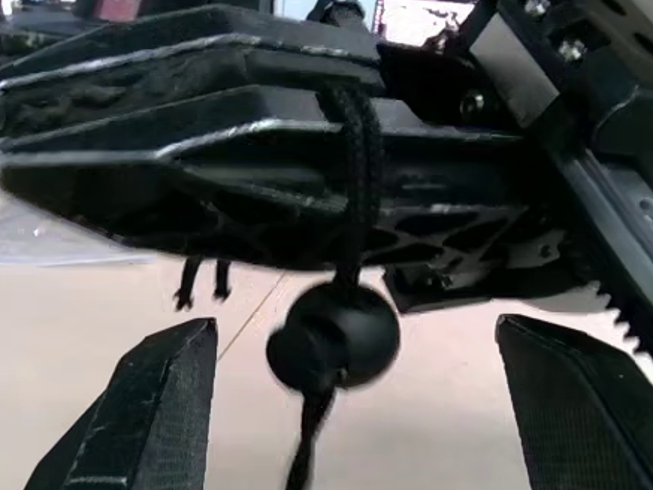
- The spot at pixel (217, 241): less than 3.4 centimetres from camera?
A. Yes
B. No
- B
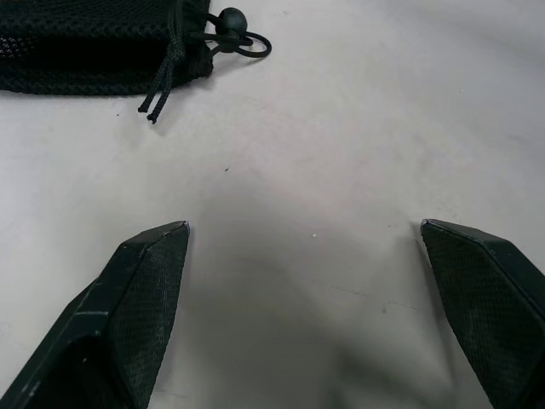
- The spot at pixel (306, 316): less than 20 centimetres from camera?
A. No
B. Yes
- B
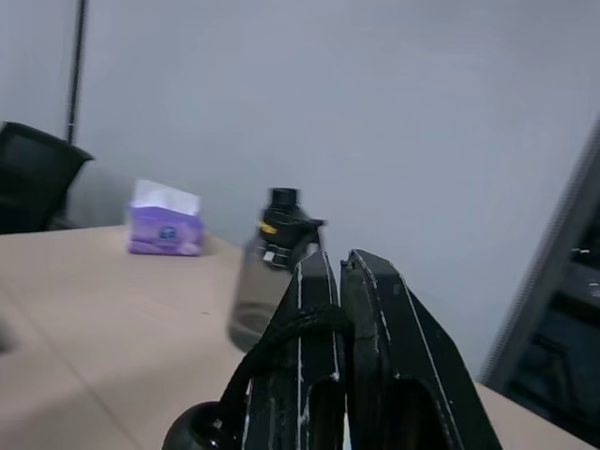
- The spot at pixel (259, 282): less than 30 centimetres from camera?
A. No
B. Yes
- A
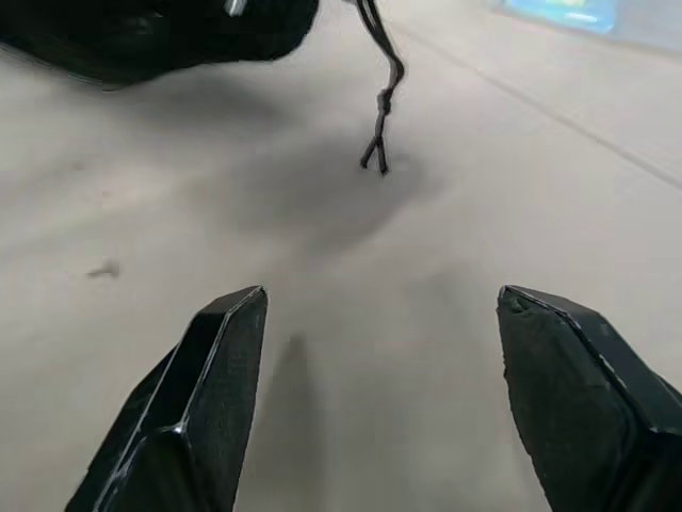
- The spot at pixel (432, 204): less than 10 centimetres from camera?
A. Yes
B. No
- B
